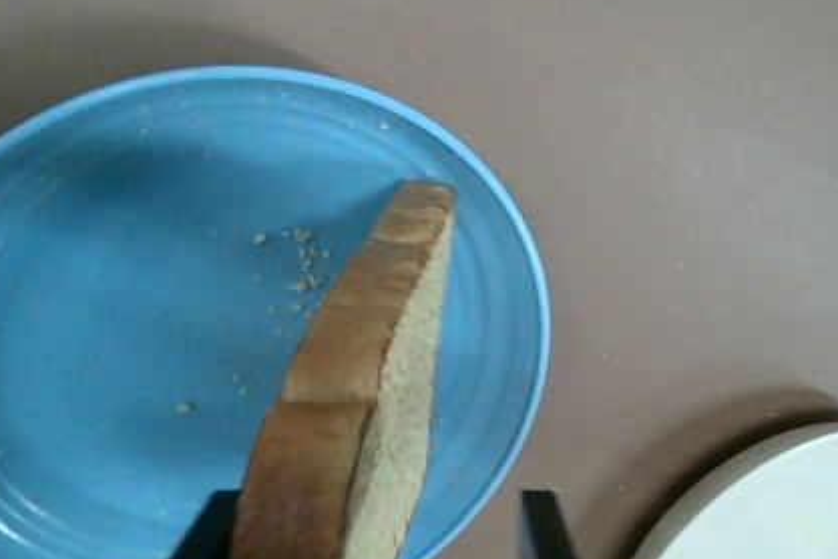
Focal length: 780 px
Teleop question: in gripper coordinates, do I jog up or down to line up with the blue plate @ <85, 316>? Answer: up
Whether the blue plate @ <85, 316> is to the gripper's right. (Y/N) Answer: N
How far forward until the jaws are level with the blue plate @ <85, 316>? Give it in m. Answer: 0.069
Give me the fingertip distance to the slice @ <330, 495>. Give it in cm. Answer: 5.2
